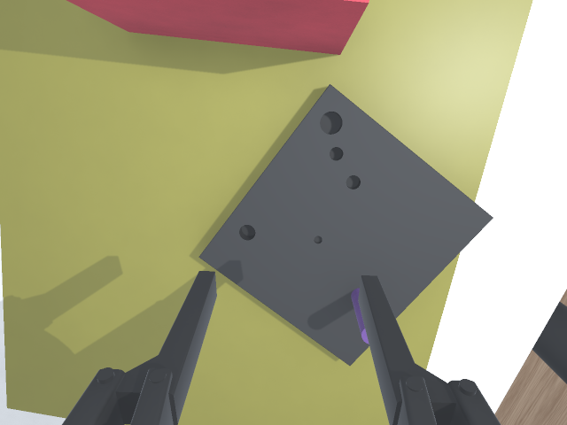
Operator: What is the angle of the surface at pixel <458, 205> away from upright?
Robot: 90 deg
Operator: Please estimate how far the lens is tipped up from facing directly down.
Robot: 14 deg
